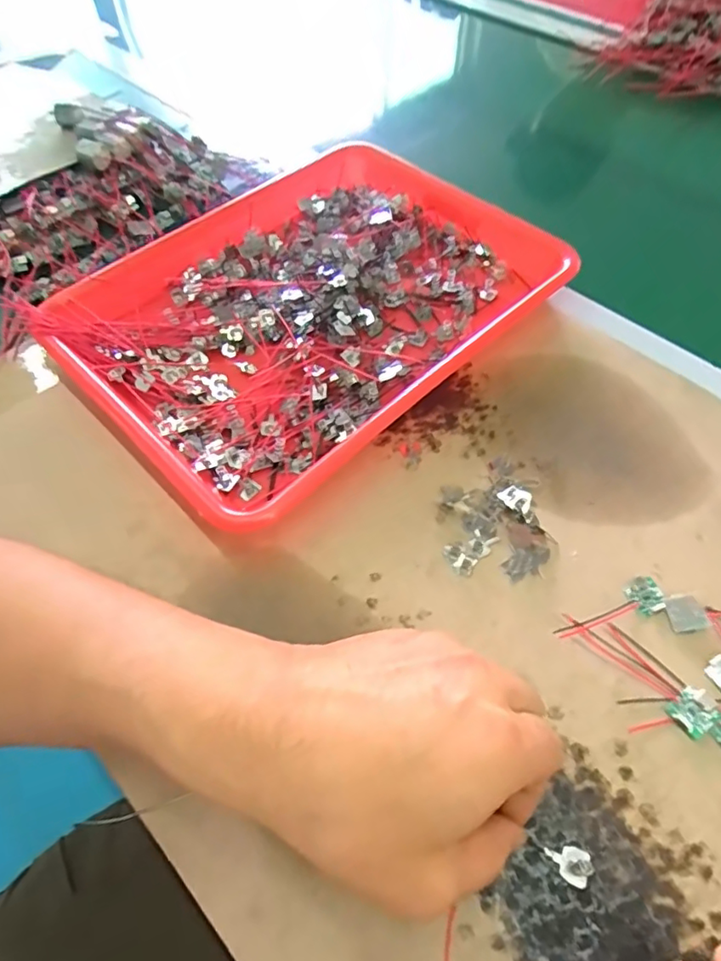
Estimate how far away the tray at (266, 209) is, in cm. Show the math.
Edges: (166, 489), (507, 211)
Physical span ≈ 31.8 cm
Apparent span = √((507 - 166)² + (489 - 211)²) = 440 px
Focal length ≈ 560 px
Distance from the camera = focal length · physical span / apparent span = 560 · 31.8 / 440 = 40.5 cm
